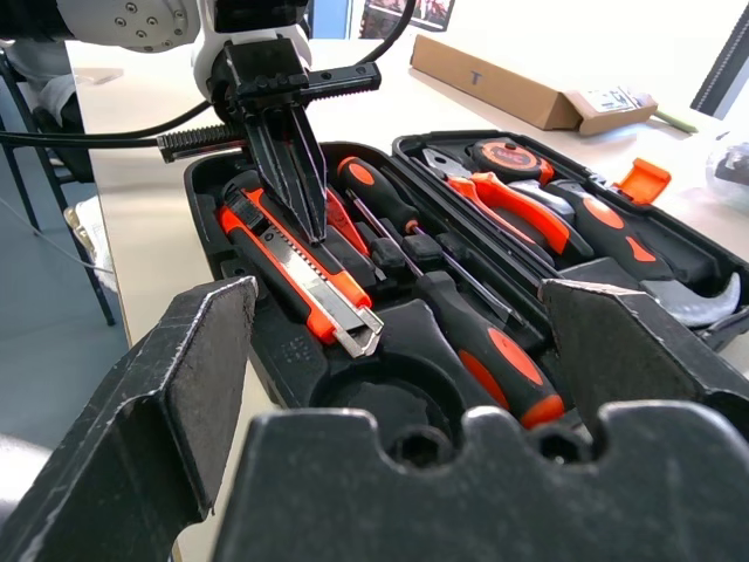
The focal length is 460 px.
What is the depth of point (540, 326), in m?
0.224
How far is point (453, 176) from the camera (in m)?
0.333
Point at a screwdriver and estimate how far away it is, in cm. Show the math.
Position in the image: (493, 357)
Opposite edges: (457, 355), (492, 324)
Span in the image = √((492 − 457)² + (355 − 324)²) = 47 px
True span ≈ 2.1 cm
Distance from the camera = focal length × true span ÷ span in the image = 460 × 2.1 ÷ 47 = 20.6 cm
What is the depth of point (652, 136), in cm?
57.8
